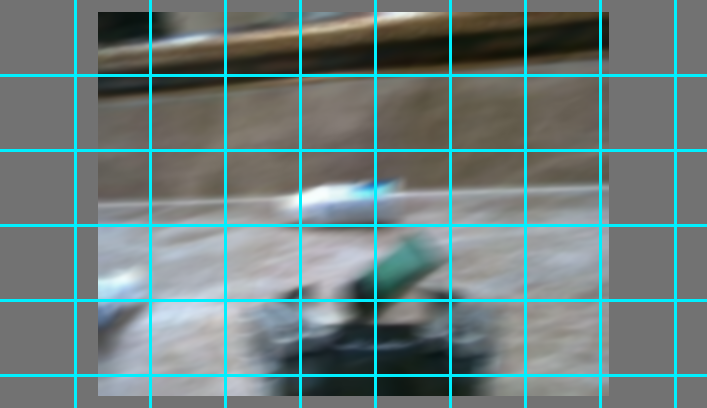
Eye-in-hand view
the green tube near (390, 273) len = 9.7 centimeters.
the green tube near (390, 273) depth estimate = 22.6 centimeters.
